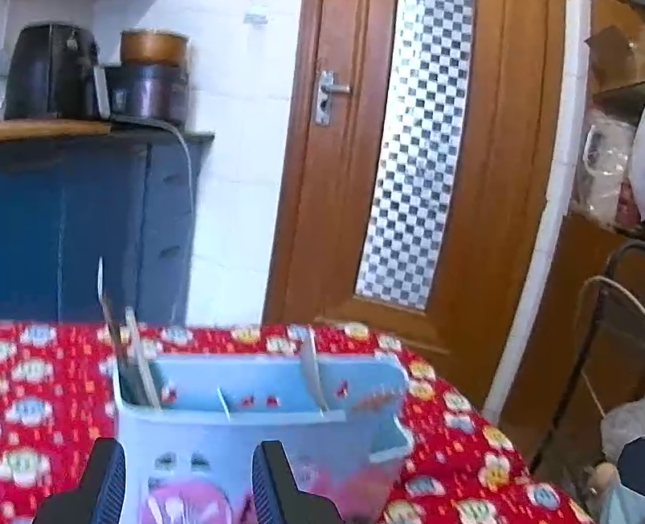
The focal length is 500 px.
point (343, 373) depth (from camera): 337 millimetres
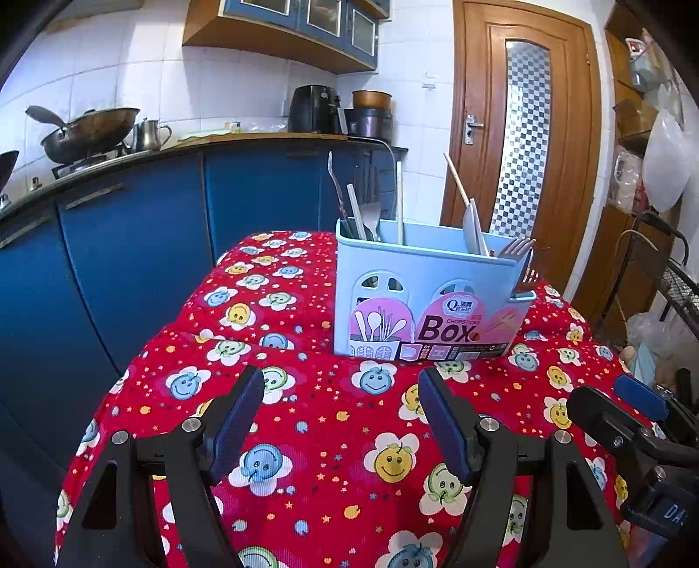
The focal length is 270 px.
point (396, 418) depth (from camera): 183 millimetres
